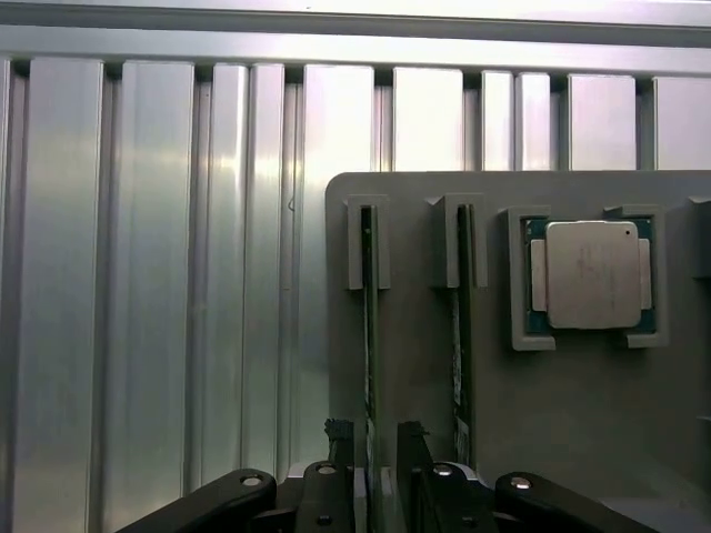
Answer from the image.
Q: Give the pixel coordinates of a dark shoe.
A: Not in frame.
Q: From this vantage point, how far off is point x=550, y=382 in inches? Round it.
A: 7
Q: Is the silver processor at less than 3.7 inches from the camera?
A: No.
